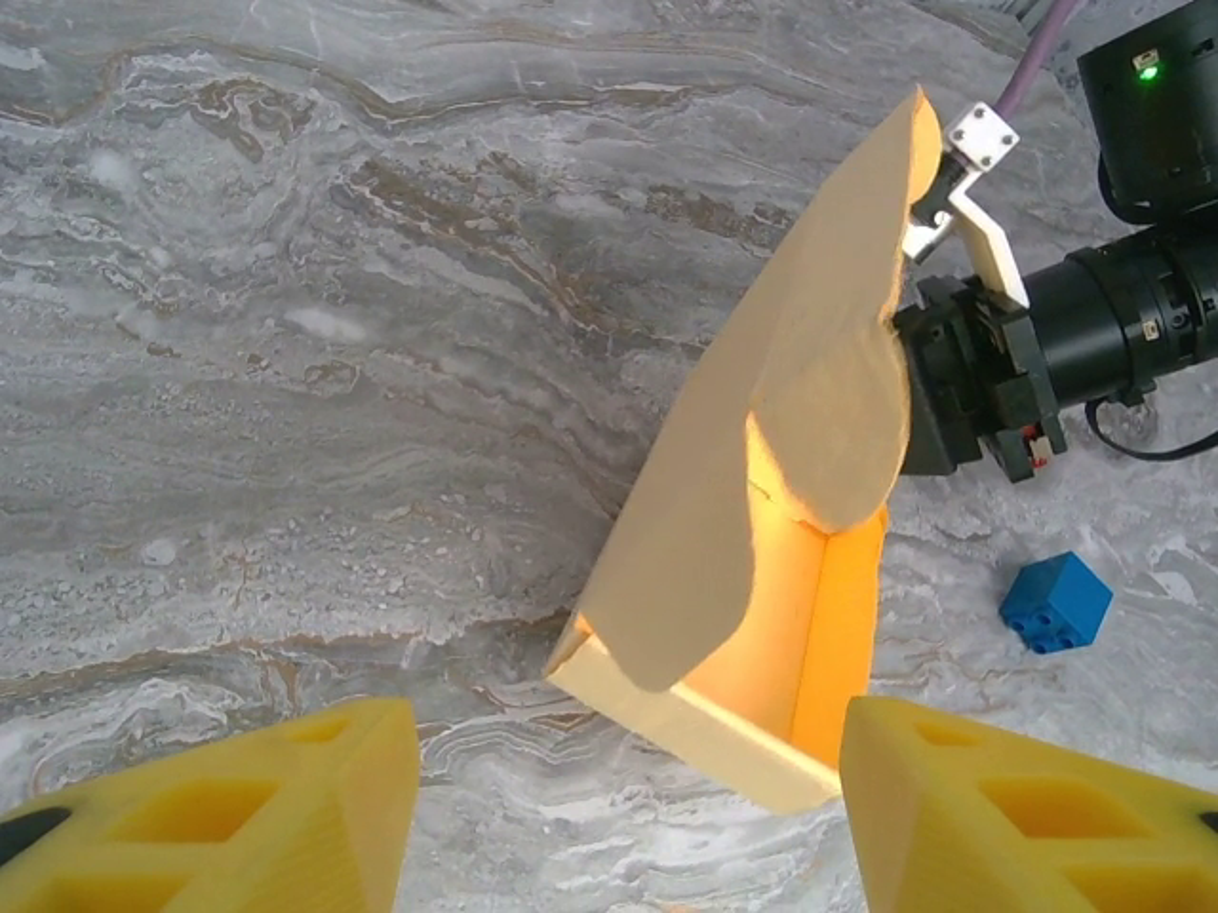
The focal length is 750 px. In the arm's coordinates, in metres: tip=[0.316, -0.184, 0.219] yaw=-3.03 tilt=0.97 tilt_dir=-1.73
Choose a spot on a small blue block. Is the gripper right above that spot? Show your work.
Small blue block: at (1057, 605)
Going straight down, the gripper lands at: (424, 802)
Offset right in the picture ≈ 0.294 m
Offset up in the picture ≈ 0.092 m
Picture right, in the arm's axes = (cos(yaw), sin(yaw)) = (cos(-3.03), sin(-3.03)) = (-0.994, -0.111)
Picture up, in the arm's axes = (-sin(yaw), cos(yaw)) = (0.111, -0.994)
Move = offset right × picture right + offset up × picture up = 0.294 × (-0.994, -0.111) + 0.092 × (0.111, -0.994) = (-0.282, -0.124) m
Target = tip + move = (0.316, -0.184) + (-0.282, -0.124) = (0.034, -0.308) m
Distance to move = √((-0.282)² + (-0.124)²) = 0.308 m
Lined up (within 0.02 m)? 0.308 ≥ 0.02, so no
